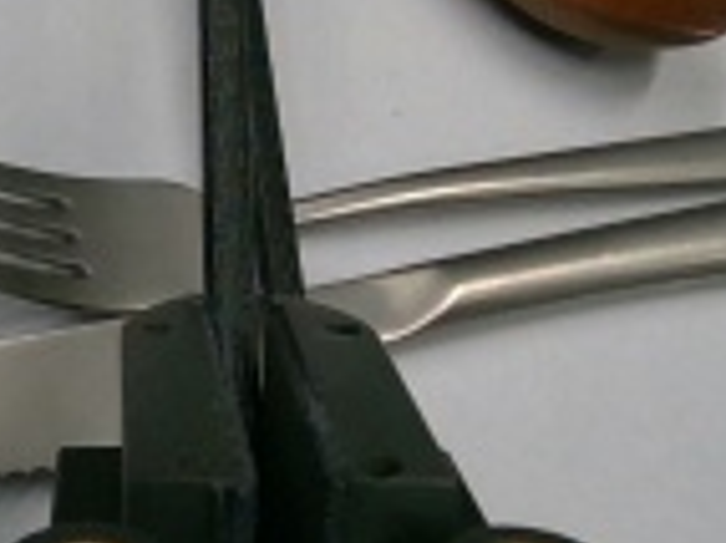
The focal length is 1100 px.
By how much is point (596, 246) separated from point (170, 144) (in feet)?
0.216

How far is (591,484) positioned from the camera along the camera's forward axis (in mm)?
156

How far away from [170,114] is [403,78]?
0.138 feet

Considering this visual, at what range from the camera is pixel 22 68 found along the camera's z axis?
6.62 inches

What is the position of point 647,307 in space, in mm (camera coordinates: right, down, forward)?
(41, 6, 178)

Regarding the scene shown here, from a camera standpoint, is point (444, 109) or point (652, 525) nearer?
point (652, 525)

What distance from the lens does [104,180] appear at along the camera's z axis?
0.513ft

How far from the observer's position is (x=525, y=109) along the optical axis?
0.196 meters

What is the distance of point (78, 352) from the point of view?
13.9cm

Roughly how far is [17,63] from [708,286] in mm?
113

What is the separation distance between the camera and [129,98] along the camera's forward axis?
0.561ft

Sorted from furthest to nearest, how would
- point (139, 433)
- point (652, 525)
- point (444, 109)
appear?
point (444, 109) → point (652, 525) → point (139, 433)

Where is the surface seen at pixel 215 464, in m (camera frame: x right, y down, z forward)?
(-0.011, 0.014, 0.077)

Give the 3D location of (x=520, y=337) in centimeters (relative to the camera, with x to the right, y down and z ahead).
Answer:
(2.2, 1.0, 16.7)

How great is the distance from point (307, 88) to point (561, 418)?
0.218ft

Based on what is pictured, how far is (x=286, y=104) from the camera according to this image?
0.591ft

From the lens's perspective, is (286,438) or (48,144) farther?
(48,144)

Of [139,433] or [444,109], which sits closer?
[139,433]

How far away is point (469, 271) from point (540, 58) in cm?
5.7

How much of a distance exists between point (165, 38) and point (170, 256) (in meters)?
0.047

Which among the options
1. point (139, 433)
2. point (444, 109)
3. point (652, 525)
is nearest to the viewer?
point (139, 433)

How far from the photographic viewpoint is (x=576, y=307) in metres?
0.173

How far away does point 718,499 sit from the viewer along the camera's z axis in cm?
16.1
